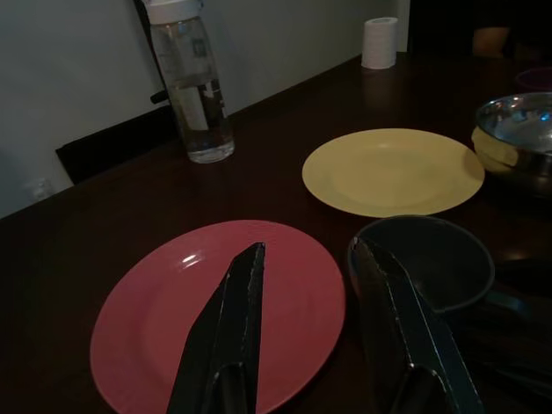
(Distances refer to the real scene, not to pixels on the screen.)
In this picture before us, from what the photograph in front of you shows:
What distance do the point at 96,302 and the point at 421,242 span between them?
28.6 centimetres

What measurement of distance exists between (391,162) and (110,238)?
351 millimetres

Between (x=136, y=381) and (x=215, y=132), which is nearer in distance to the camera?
(x=136, y=381)

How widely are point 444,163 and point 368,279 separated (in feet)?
1.238

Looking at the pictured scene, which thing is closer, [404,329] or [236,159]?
[404,329]

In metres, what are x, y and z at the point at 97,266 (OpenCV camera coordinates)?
(-0.183, 0.061, 0.363)

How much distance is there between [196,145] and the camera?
513 mm

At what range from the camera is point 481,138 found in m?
0.354

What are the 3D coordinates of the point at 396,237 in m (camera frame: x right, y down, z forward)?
(0.094, 0.023, 0.271)

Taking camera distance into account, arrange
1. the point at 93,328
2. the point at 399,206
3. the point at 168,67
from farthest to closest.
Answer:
the point at 168,67 → the point at 399,206 → the point at 93,328

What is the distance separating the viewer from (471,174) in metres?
0.383

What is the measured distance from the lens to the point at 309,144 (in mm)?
526

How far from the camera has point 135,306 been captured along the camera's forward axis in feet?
0.985

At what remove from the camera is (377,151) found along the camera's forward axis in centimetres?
47.1

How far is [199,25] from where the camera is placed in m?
0.433

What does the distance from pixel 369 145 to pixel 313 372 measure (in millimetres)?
336

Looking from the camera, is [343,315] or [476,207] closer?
[343,315]

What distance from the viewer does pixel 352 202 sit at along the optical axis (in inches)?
15.11

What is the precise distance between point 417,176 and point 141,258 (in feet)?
1.056

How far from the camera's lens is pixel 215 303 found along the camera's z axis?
0.261 feet

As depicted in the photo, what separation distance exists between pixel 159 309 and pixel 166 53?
0.312m

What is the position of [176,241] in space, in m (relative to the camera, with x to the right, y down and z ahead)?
(-0.099, 0.034, 0.354)

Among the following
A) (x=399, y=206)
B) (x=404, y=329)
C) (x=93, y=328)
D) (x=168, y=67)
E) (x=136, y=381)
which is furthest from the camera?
(x=168, y=67)
